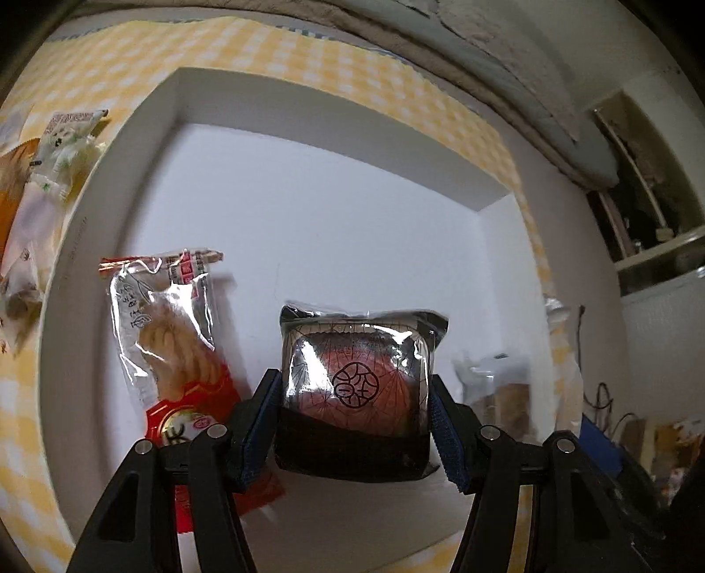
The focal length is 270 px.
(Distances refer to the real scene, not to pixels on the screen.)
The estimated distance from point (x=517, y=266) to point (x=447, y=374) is 13.1 centimetres.
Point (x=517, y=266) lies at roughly 22.6 centimetres from the camera.
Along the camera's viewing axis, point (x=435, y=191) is 23.7 centimetres out.
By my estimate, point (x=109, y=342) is 9.6 centimetres from the camera.
